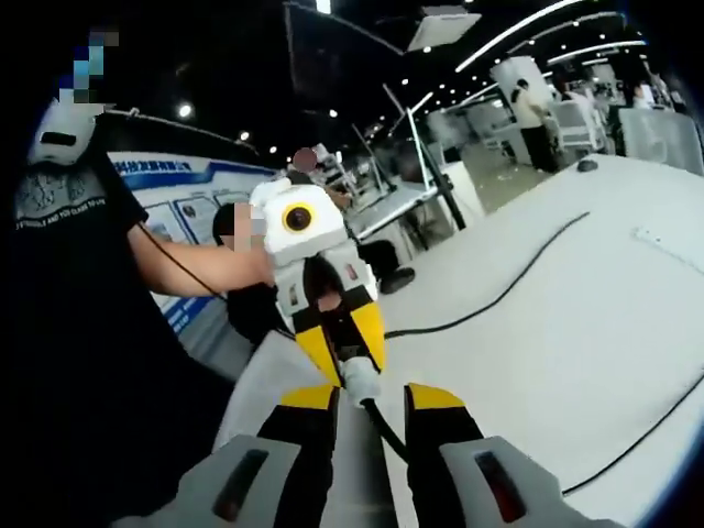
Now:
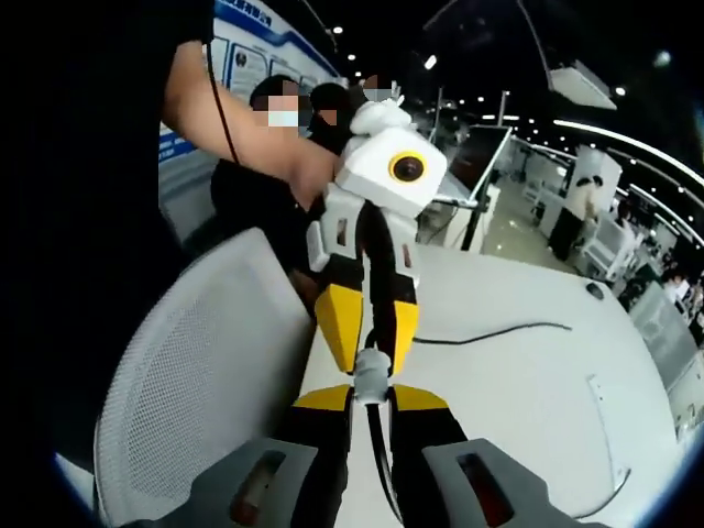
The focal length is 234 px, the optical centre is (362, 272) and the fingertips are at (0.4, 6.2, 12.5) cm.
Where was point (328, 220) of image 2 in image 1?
[282, 295]
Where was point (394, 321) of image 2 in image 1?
[356, 327]
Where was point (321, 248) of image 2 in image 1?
[284, 317]
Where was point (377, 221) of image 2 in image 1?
[321, 264]
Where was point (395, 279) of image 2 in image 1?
[347, 296]
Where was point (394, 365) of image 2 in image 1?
[377, 362]
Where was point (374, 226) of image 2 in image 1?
[321, 270]
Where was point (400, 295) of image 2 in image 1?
[356, 304]
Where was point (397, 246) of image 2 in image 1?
[341, 271]
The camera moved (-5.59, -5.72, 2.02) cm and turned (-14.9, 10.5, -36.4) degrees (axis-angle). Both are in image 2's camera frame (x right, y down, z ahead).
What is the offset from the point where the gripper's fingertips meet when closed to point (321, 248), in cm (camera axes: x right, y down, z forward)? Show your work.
Match in image 1: (284, 317)
Lens distortion: small
With the camera's turn undone = (284, 317) rotated by (14.9, -10.5, 36.4) degrees = (241, 186)
Disparity in x = 241 − 321 = -80 px
Pixels from centre = 241 − 362 = -121 px
Depth = (focal length × move right − pixels from centre × move ahead) / disparity = (234 × (-5.59) − (-121) × 2.02) / (-80) = (-1308.06 − (-244.42)) / (-80) = -1063.64 / (-80) = 13.3 cm
Right of the camera = (x − centre x) × depth / focal length = (321 − 362) × 13.3 / 234 = -2.3 cm
Down from the camera = (y − centre y) × depth / focal length = (248 − 272) × 13.3 / 234 = -1.4 cm
From the fingertips = (right, down, depth) − fingertips = (-2.3, -1.4, 13.3) − (0.4, 6.2, 12.5) = (-2.7, -7.6, 0.8) cm
Would the fingertips close on that exact spot? no
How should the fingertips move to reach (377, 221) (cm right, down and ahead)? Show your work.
Match in image 1: (321, 264)
Lens distortion: small
With the camera's turn undone = (321, 264) rotated by (14.9, -10.5, 36.4) degrees = (308, 163)
Disparity in x = 308 − 377 = -69 px
Pixels from centre = 308 − 362 = -54 px
Depth = (focal length × move right − pixels from centre × move ahead) / disparity = (234 × (-5.59) − (-54) × 2.02) / (-69) = (-1308.06 − (-109.08)) / (-69) = -1198.98 / (-69) = 17.4 cm
Right of the camera = (x − centre x) × depth / focal length = (377 − 362) × 17.4 / 234 = 1.1 cm
Down from the camera = (y − centre y) × depth / focal length = (221 − 272) × 17.4 / 234 = -3.8 cm
From the fingertips = (right, down, depth) − fingertips = (1.1, -3.8, 17.4) − (0.4, 6.2, 12.5) = (0.7, -10.0, 4.9) cm
Would the fingertips close on that exact spot? no
